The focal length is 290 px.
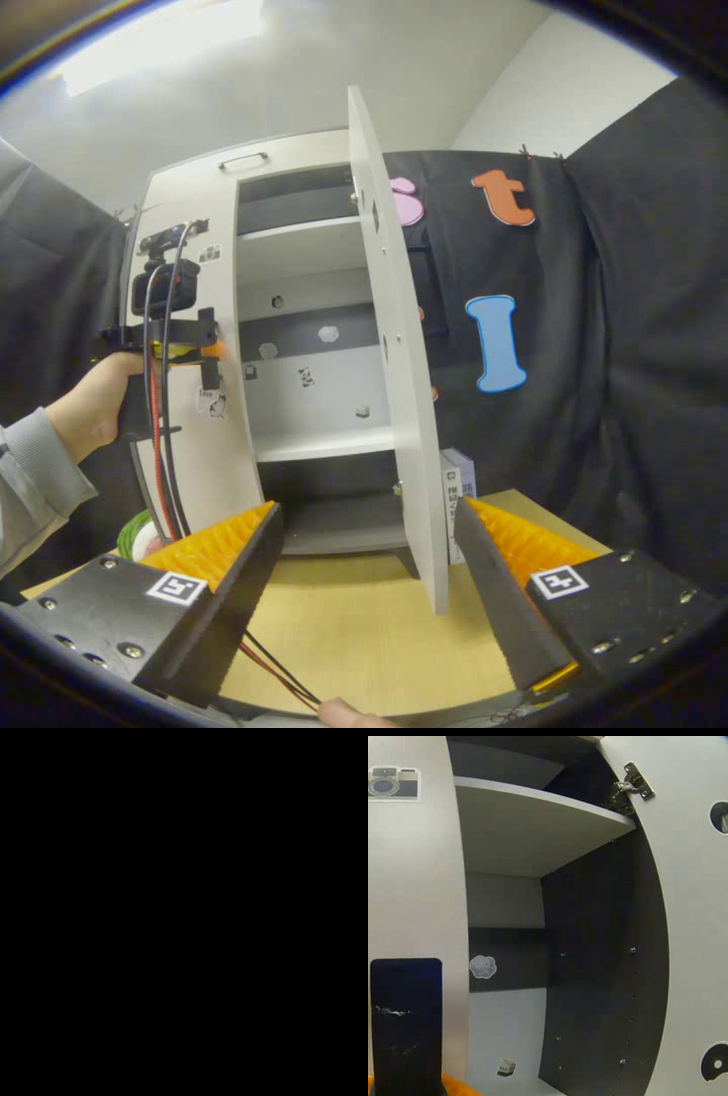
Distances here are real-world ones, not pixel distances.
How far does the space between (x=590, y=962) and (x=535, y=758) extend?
359 mm

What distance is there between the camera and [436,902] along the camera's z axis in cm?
14.8

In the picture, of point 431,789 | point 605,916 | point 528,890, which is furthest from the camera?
point 528,890

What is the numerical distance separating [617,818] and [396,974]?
1.072 feet

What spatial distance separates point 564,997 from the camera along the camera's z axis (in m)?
0.476

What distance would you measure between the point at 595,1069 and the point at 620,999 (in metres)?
0.128

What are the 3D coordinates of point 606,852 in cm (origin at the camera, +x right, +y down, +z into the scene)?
(9.2, -10.1, 39.8)

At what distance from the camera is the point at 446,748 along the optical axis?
18.6 cm

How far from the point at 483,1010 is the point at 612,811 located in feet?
1.335

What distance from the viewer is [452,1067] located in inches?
5.11

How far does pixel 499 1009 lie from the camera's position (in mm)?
476

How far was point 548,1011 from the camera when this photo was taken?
515mm

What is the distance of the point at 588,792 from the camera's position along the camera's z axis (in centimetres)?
39.5

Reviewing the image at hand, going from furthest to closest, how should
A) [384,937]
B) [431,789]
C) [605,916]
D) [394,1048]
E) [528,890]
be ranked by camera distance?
[528,890], [605,916], [431,789], [384,937], [394,1048]

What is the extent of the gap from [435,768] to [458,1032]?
7.94 inches

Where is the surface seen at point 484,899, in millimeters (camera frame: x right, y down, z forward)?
(-111, -33, 491)

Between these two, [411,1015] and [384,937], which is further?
[384,937]

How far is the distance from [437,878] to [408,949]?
4.9cm

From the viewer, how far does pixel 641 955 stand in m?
0.340

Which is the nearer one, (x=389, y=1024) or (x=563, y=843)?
(x=389, y=1024)

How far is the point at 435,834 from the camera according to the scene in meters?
0.157

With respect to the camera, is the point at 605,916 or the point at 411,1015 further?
the point at 605,916

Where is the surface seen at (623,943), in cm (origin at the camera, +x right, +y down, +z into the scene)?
(10.4, 3.5, 36.9)
